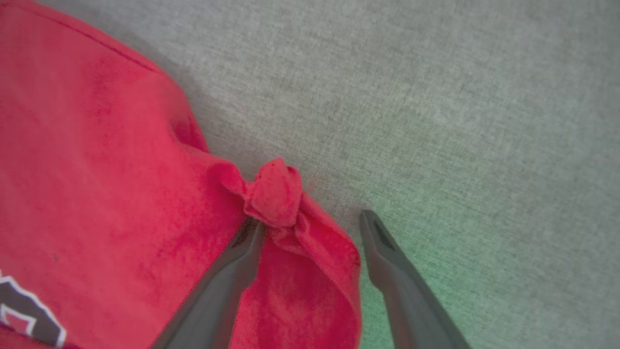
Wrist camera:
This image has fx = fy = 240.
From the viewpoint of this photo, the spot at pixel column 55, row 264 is 11.9 centimetres away.
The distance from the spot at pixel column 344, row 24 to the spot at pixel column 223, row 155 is 7.7 centimetres.
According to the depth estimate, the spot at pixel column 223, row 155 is 10.7 centimetres from the camera.
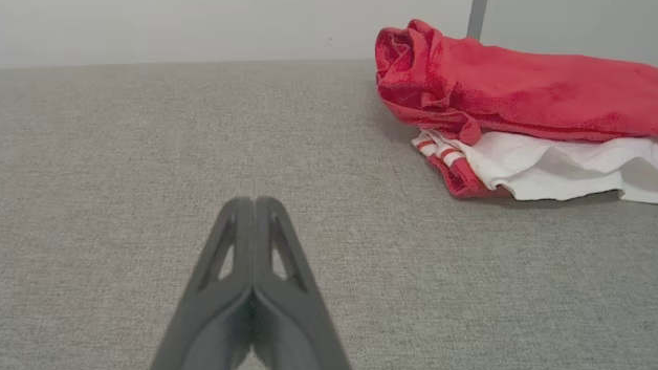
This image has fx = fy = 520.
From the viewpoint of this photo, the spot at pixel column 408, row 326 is 22.5 centimetres away.
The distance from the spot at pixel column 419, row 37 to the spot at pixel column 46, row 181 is 24.1 centimetres.
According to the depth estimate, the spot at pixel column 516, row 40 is 74.3 centimetres from the camera.
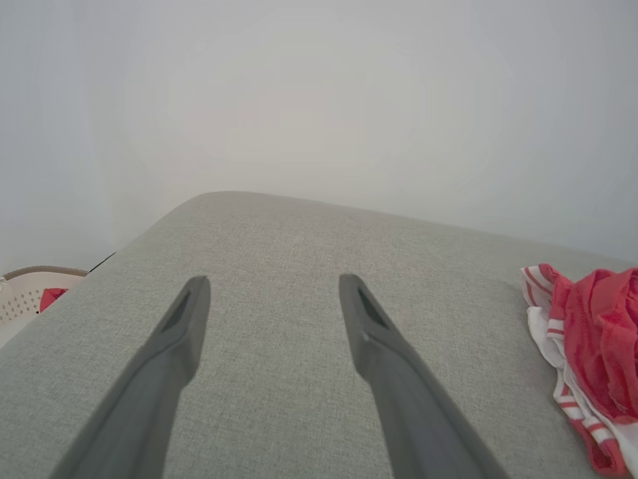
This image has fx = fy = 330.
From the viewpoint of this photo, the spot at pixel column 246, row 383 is 23.1 centimetres away.
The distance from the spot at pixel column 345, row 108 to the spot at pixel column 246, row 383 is 56.3 centimetres.
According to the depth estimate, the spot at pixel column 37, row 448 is 17.5 centimetres from the camera.
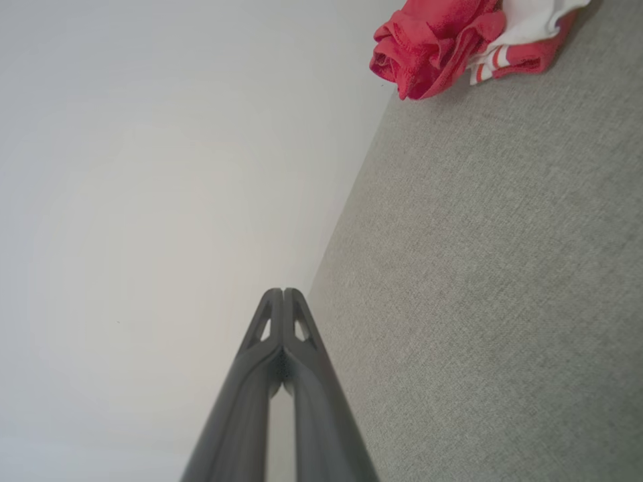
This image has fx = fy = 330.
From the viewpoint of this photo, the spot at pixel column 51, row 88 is 43.1 centimetres away.
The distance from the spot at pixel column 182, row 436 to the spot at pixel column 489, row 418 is 91.0 centimetres.
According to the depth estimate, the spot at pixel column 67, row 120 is 45.3 centimetres from the camera.
